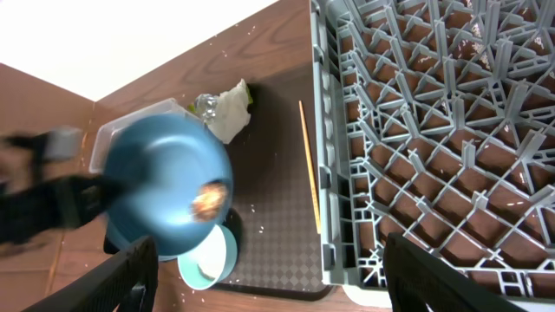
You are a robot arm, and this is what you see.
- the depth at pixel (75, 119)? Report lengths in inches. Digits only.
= 39.5
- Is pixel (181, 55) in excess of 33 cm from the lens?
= yes
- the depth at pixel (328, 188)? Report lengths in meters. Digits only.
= 0.359
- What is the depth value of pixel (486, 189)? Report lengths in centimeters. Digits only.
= 33.2
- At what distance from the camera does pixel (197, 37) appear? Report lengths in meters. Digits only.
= 0.760
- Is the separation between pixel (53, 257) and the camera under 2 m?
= yes
